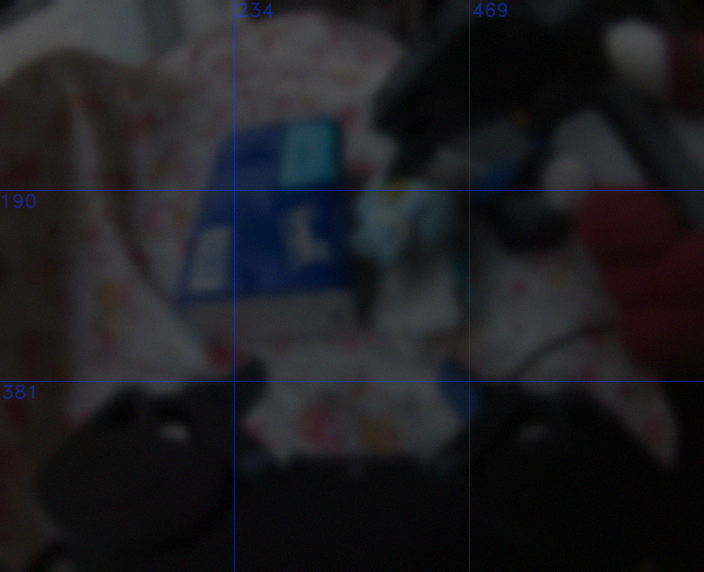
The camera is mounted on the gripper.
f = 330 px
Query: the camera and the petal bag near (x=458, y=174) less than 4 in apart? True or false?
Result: false
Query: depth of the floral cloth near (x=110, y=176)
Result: It's 9.4 in away.
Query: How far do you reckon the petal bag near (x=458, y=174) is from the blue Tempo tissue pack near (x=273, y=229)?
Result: Around 4.4 in.
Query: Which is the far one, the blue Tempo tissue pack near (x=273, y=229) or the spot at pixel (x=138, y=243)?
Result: the spot at pixel (x=138, y=243)
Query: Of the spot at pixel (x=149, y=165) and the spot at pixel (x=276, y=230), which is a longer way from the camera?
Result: The spot at pixel (x=149, y=165) is the farther one.
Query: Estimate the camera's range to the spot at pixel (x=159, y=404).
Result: About 3.1 in from the camera.
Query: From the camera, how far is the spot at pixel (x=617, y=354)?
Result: Looks like 7.0 in.
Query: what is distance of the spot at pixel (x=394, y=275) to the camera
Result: 6.7 in from the camera.
